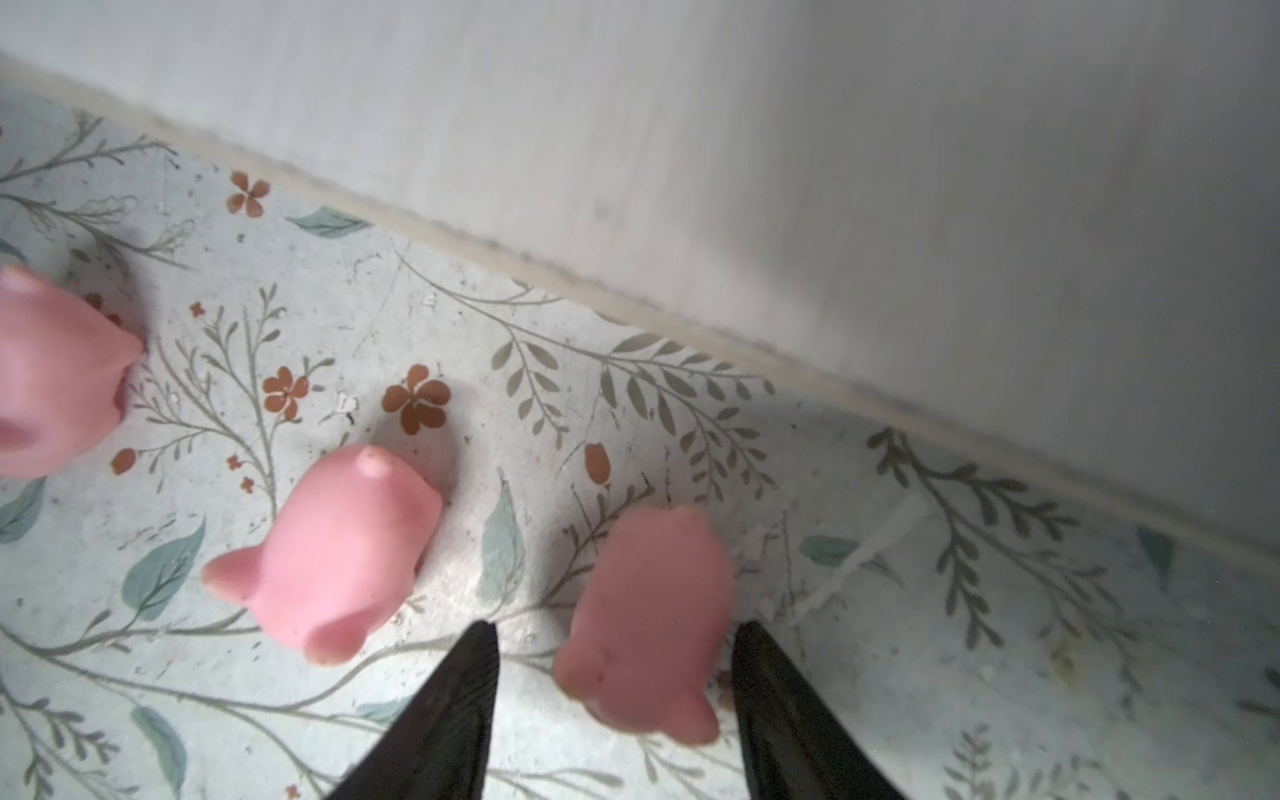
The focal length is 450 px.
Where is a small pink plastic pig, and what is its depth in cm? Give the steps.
Location: (637, 657)
Edges: (575, 613), (727, 630)
Apparent size = √((727 − 575)² + (630 − 613)²) = 153 px
Actual size ≈ 3.0 cm
Distance = focal length × actual size ÷ apparent size = 450 × 3.0 ÷ 153 = 8.8 cm
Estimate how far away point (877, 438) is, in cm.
10.5
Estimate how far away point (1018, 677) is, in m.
0.102
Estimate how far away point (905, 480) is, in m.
0.104
